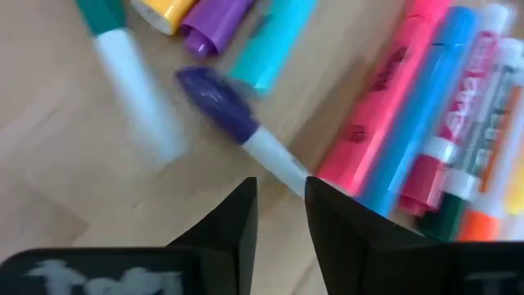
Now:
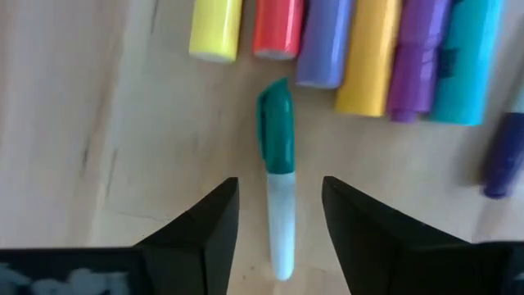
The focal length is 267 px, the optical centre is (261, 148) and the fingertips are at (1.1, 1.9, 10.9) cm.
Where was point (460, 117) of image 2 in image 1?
[250, 75]
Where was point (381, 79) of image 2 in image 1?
out of view
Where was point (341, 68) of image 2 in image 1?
out of view
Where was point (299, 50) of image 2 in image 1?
out of view
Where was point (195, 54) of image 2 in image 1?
out of view
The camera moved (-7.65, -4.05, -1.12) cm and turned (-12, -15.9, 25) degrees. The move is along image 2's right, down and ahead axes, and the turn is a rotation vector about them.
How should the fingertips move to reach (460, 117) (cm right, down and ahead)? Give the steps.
Same point in image 1: (250, 75)
Lens distortion: small
With the camera's turn undone = (250, 75) rotated by (12, 15.9, -25) degrees = (279, 7)
Disparity in x = 279 - 460 = -181 px
Pixels from centre = 279 - 261 = 18 px
Depth = (focal length · move right - pixels from centre · move ahead) / disparity = (267 · (-7.65) - 18 · (-1.12)) / (-181) = (-2042.55 - (-20.16)) / (-181) = -2022.39 / (-181) = 11.2 cm
Right of the camera ≈ 8.5 cm
Down from the camera ≈ -1.3 cm
Offset = (right, down, depth) - fingertips = (8.5, -1.3, 11.2) - (1.1, 1.9, 10.9) = (7.4, -3.2, 0.3) cm
Is that point where the fingertips would close? no
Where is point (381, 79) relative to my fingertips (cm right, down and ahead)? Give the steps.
Same point in image 1: out of view, so can't triangulate
Depth ≈ 10.2 cm
Right of the camera = (x - centre x) · depth / focal length = (381 - 261) · 10.2 / 267 = 4.6 cm
Down from the camera = (y - centre y) · depth / focal length = (79 - 148) · 10.2 / 267 = -2.6 cm
Offset = (right, down, depth) - fingertips = (4.6, -2.6, 10.2) - (1.1, 1.9, 10.9) = (3.5, -4.5, -0.7) cm
Is that point where the fingertips would close? no
